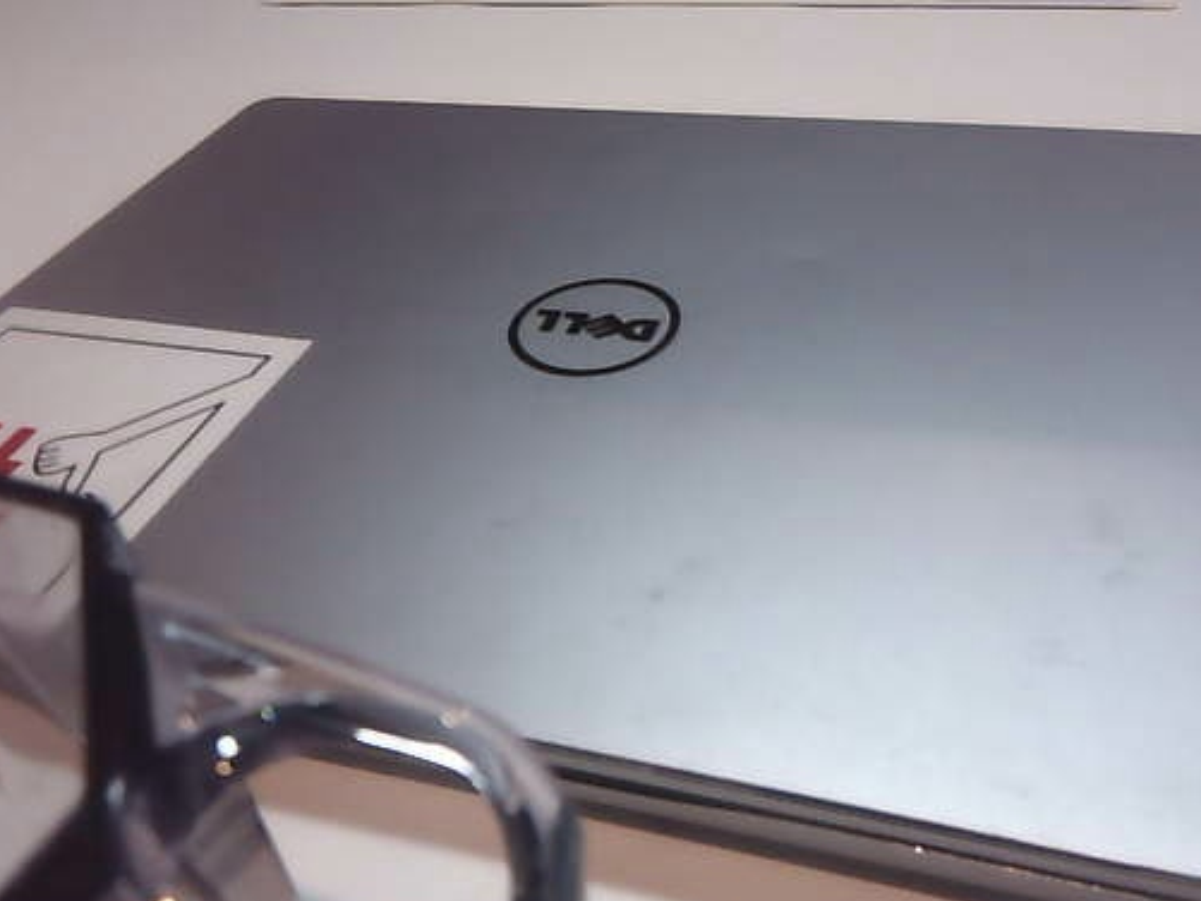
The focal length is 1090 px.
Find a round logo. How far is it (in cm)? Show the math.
Location: (593, 324)
Edge pixels: (509, 327), (677, 327)
Span in pixels = 677 − 509 = 168 px
Actual span ≈ 3.9 cm
Distance from the camera = focal length × actual span / span in pixels = 1090 × 3.9 / 168 = 25.3 cm
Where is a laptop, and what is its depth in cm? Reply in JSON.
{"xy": [895, 497], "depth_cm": 20.3}
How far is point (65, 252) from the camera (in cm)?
29.8
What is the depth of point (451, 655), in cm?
18.5
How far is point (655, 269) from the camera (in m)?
0.27
